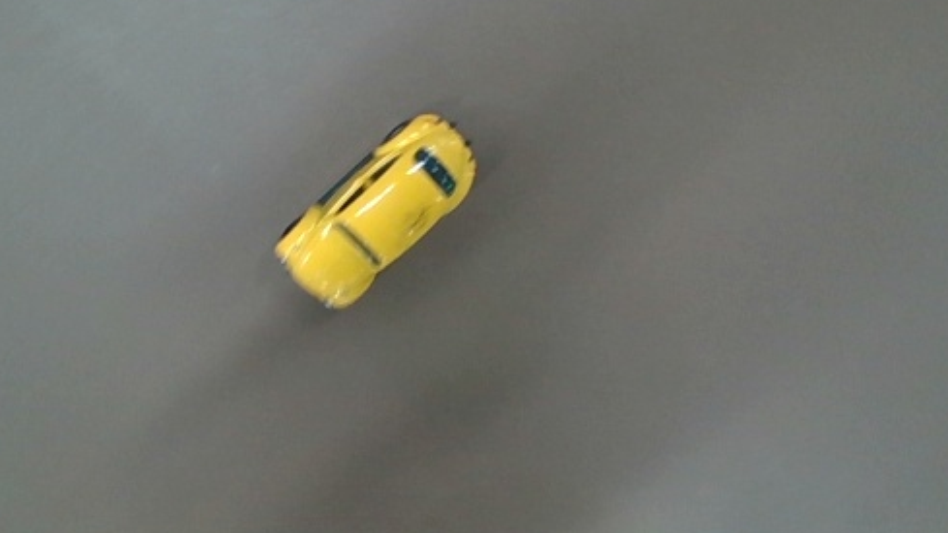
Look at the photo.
**Edge to edge, how wide is the car? Answer in centimeters. No need to be exact. Don't guess: give "can't see it" if it isn't shown.**
about 5 centimeters

